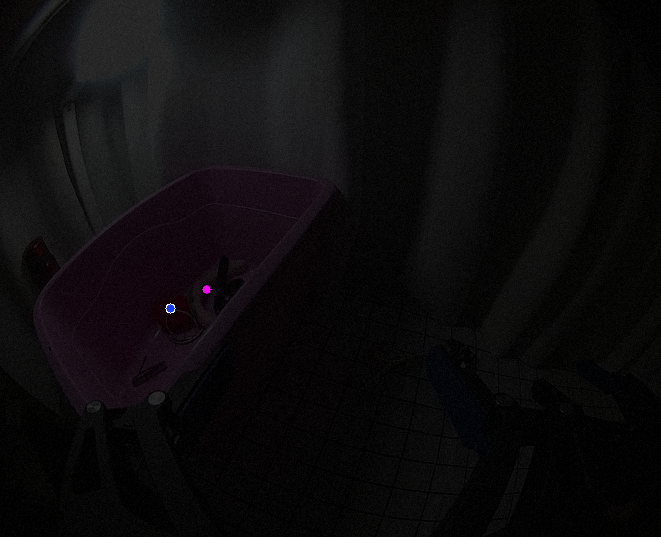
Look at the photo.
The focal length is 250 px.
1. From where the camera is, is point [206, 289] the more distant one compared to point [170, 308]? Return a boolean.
True
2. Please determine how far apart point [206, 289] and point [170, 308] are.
0.077m
